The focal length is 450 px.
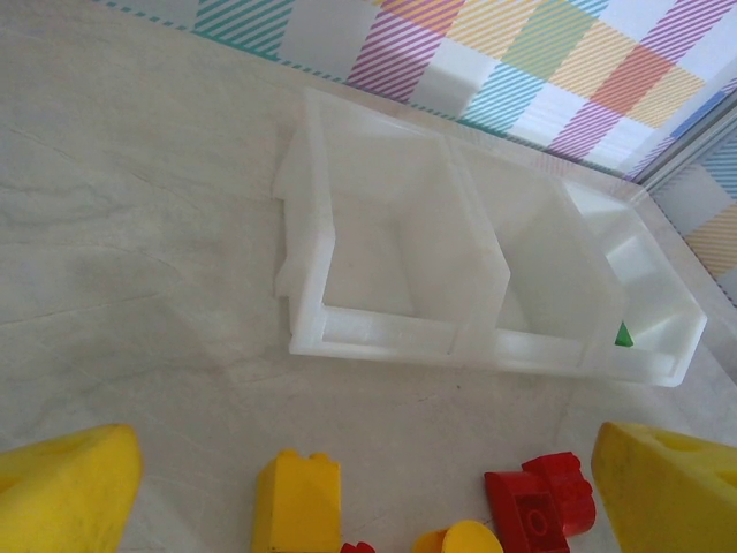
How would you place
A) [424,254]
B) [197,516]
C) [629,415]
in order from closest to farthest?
[197,516] → [424,254] → [629,415]

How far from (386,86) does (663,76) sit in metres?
0.417

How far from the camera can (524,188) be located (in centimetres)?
40.6

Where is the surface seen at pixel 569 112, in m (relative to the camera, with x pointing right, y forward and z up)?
(0.304, 0.658, 0.243)

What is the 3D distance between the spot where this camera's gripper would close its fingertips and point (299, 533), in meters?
0.125

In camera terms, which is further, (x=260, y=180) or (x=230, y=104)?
(x=230, y=104)

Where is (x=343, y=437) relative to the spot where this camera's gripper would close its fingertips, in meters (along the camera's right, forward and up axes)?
(-0.011, 0.167, -0.056)

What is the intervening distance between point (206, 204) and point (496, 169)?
23.9 cm

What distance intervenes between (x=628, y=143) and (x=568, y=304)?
52.3 centimetres

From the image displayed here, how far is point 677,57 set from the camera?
62.0 cm

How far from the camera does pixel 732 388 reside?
1.646ft

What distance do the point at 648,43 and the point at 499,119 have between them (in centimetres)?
20.9

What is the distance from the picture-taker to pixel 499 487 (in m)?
0.269

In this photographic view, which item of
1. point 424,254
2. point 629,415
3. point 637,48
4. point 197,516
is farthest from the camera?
point 637,48

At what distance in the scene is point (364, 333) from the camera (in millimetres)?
260

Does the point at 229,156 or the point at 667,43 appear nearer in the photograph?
the point at 229,156

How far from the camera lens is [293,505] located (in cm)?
19.6

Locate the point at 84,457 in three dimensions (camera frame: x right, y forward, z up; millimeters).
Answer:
(-47, 76, -30)

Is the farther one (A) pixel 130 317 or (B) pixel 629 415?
(B) pixel 629 415

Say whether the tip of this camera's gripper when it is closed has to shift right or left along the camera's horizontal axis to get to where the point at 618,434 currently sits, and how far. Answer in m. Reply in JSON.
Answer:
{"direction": "right", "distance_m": 0.048}

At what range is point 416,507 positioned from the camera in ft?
0.833

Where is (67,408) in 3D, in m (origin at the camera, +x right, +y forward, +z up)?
(-0.136, 0.206, -0.060)

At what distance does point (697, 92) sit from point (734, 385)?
452 mm

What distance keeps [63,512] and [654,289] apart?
0.478m

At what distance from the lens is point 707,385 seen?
48.0 cm

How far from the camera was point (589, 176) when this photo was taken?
2.339ft

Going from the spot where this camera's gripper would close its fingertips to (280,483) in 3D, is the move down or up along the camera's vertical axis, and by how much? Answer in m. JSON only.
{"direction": "down", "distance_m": 0.056}
